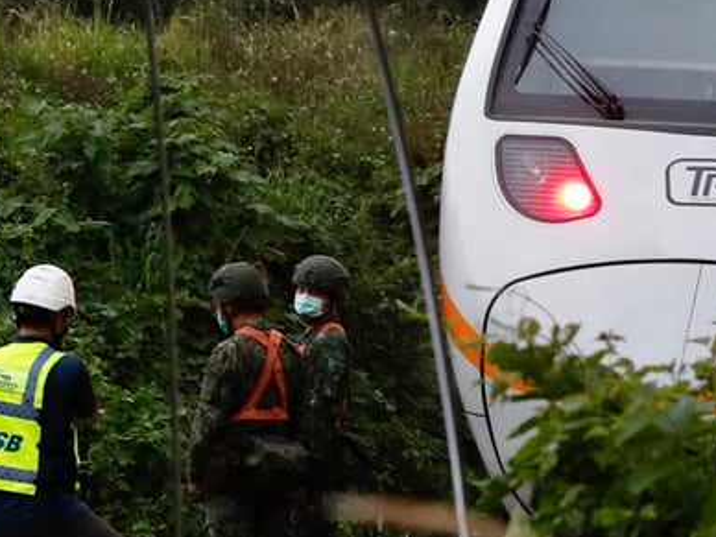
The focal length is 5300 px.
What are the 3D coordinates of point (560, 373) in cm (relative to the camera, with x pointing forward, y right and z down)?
(674, 26, 13)

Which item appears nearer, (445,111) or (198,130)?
(198,130)

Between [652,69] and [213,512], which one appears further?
[213,512]

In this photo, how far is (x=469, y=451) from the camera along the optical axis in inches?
936

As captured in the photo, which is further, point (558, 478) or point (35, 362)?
point (35, 362)

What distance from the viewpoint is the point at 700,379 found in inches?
260

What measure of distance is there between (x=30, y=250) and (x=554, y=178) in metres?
11.0

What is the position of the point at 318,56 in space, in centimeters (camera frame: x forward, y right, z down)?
(3855, -29, -154)

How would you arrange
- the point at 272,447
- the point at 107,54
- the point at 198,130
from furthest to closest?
the point at 107,54 > the point at 198,130 > the point at 272,447

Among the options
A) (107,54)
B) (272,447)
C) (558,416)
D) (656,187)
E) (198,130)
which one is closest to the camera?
(558,416)

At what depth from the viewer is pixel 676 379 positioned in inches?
276

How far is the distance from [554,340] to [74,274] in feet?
65.9

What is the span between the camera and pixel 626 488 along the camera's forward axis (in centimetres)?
615

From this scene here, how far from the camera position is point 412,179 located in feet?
17.4

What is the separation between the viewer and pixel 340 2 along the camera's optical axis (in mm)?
49764

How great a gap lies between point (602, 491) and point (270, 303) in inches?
849

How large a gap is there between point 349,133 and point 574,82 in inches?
732

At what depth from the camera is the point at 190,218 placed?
92.6 ft

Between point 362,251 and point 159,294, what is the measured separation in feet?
11.2

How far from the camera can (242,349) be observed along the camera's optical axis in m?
20.1

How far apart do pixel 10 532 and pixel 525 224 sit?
2.30 metres

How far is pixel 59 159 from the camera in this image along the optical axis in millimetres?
28479

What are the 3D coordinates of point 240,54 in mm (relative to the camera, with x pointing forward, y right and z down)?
(37878, -837, -1530)
